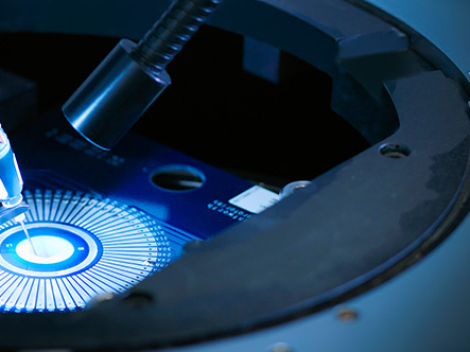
The circuit board sits 45.6 cm from the camera.
Between the spot at pixel x=67, y=326 and the spot at pixel x=115, y=21, the nearer to the camera turns out to be the spot at pixel x=67, y=326.
The screw hole seen at x=177, y=178 is at a depth of 48.6 cm.
As the crow flies, the circuit board seen at x=40, y=254 to the screw hole seen at x=177, y=178 is 5.2 cm.
